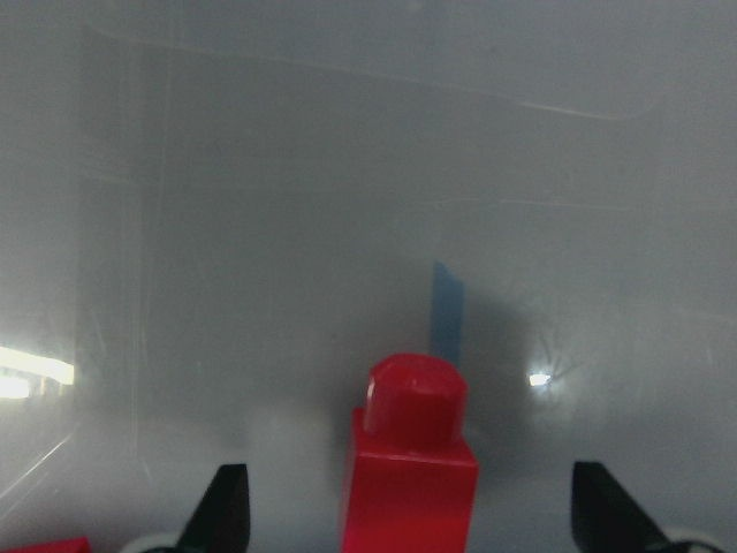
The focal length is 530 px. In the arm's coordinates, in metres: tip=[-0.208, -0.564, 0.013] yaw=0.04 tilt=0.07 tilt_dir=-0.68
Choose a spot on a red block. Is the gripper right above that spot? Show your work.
Red block: pixel (412, 467)
Where the gripper would land: (412, 470)
Offset right in the image ≈ -0.003 m
Offset up in the image ≈ 0.012 m
Image right, in the arm's axes = (cos(yaw), sin(yaw)) = (cos(0.04), sin(0.04)) = (0.999, 0.040)
Image up, in the arm's axes = (-sin(yaw), cos(yaw)) = (-0.040, 0.999)
Move = offset right * image right + offset up * image up = -0.003 * (0.999, 0.040) + 0.012 * (-0.040, 0.999) = (-0.003, 0.012) m
Goal = tip + move = (-0.208, -0.564) + (-0.003, 0.012) = (-0.211, -0.552) m
Length of the move = sqrt((-0.003)^2 + 0.012^2) = 0.012 m
Lined up (within 0.02 m)? 0.012 < 0.02, so yes
